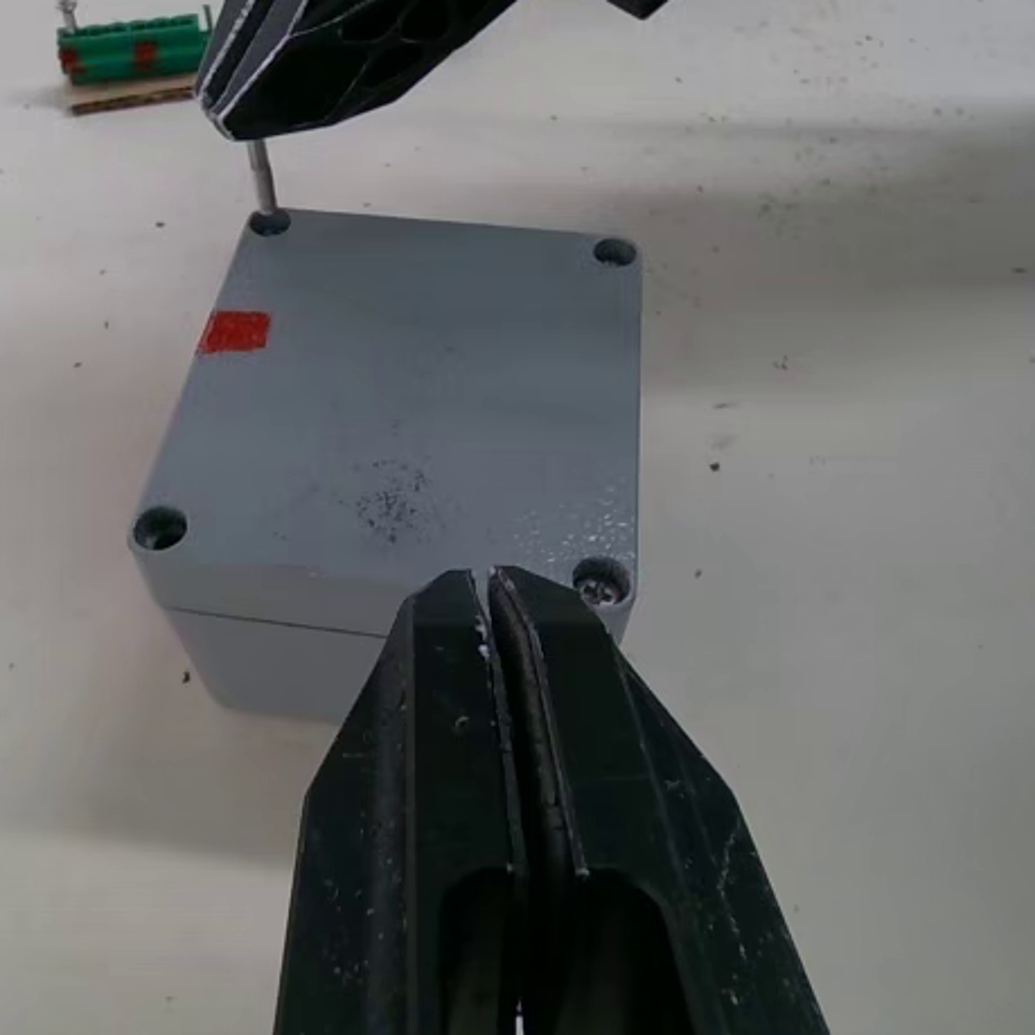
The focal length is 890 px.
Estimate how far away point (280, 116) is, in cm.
14.6
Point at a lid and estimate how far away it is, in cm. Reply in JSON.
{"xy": [397, 418], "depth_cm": 13.4}
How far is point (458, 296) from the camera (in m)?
0.147
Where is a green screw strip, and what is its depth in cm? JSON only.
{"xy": [140, 46], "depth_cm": 26.9}
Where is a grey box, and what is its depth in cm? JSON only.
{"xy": [273, 666], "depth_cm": 14.5}
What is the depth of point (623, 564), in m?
0.115
